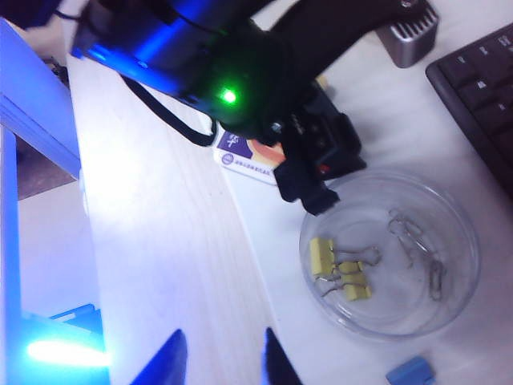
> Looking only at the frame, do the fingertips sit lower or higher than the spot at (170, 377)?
The fingertips are higher in the frame.
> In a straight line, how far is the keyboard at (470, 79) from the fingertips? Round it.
It measures 29 centimetres.
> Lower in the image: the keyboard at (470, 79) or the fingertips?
The fingertips are lower in the image.
